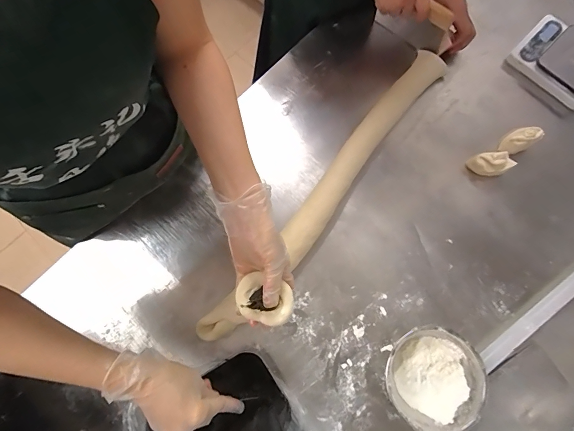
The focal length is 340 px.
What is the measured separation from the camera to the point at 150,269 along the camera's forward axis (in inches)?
33.35

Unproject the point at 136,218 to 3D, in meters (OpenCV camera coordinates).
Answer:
(-0.270, 0.005, 0.604)

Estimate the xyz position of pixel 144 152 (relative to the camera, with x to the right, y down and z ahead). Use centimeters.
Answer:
(-20.4, -9.0, 48.3)

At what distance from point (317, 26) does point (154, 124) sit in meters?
0.434

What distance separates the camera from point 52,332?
0.363 meters

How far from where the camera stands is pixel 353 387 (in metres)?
0.542

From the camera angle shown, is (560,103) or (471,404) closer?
(471,404)

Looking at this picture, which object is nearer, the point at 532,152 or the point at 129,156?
the point at 129,156

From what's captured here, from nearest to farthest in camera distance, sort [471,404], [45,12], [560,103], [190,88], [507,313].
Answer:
[45,12] → [190,88] → [471,404] → [507,313] → [560,103]

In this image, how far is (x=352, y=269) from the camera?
1.923ft

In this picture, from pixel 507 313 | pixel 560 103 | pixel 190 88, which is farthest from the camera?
pixel 560 103

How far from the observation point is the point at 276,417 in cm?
48.0

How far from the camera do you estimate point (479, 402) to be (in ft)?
1.622

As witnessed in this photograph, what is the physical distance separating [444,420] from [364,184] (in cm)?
40.6

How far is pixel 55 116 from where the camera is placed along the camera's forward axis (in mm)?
280

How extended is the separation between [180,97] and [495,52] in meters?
0.652

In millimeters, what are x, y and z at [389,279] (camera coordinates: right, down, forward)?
(177, 109, 581)

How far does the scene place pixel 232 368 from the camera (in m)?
0.501

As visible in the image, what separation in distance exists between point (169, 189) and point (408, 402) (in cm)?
54.1

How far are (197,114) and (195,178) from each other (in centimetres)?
23.6

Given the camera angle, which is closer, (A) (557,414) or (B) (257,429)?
(B) (257,429)

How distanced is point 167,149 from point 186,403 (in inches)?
13.79

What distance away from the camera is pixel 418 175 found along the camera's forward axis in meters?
0.641
